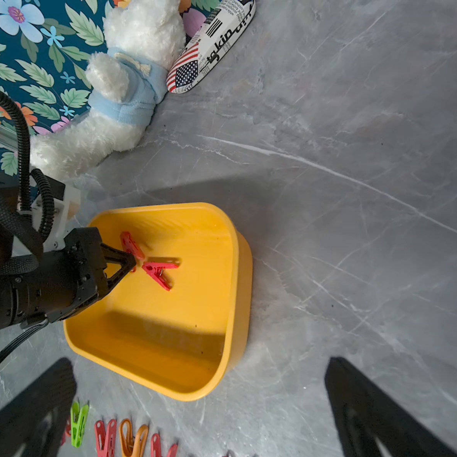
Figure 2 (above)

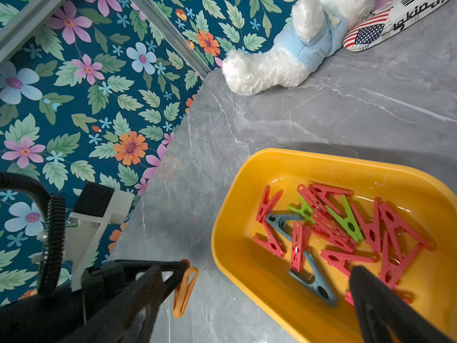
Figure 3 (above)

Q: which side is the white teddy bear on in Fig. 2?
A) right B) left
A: B)
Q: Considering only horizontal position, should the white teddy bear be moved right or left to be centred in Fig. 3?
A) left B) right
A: A)
